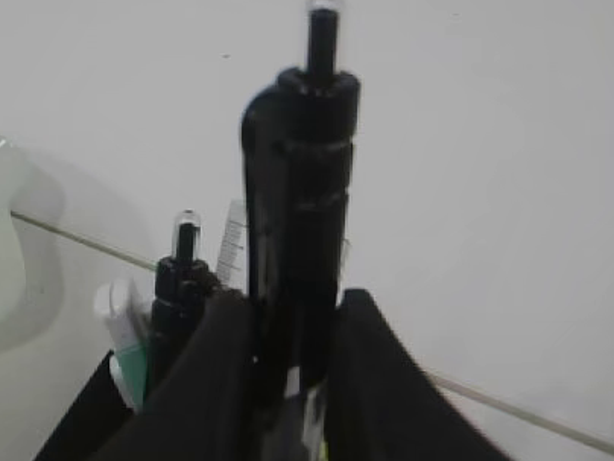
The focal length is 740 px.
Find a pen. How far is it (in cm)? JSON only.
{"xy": [300, 122], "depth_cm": 9.8}
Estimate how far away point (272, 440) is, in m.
0.12
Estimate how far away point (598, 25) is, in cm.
51.1
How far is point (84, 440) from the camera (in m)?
0.17
